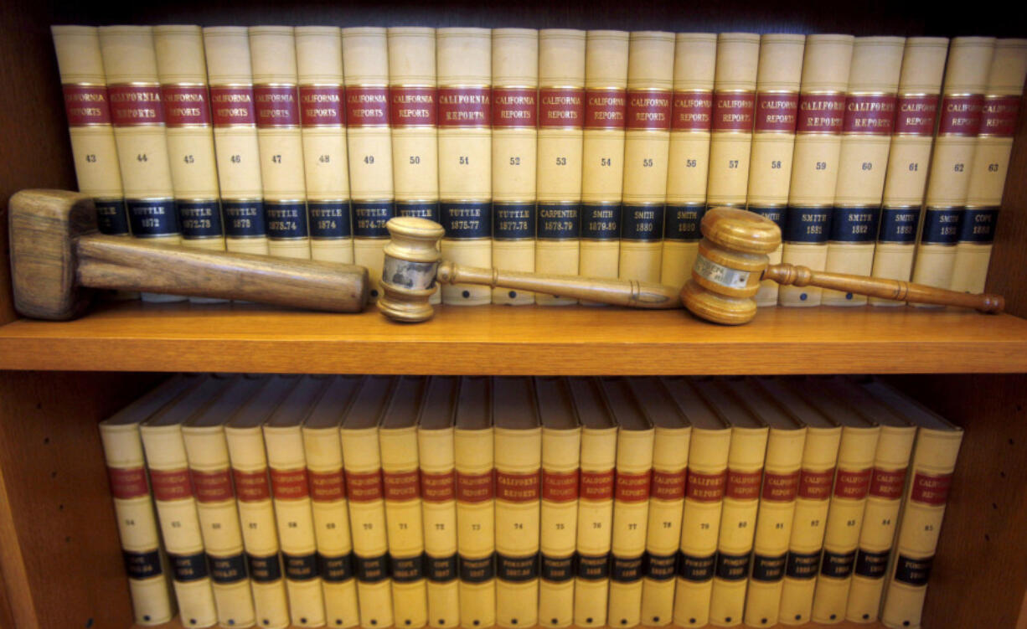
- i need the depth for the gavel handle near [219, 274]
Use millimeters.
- 557 mm
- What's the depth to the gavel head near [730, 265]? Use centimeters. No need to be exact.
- 54 cm
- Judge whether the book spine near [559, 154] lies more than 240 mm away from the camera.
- yep
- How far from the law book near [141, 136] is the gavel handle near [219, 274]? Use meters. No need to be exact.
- 0.14 m
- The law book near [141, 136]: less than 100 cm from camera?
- yep
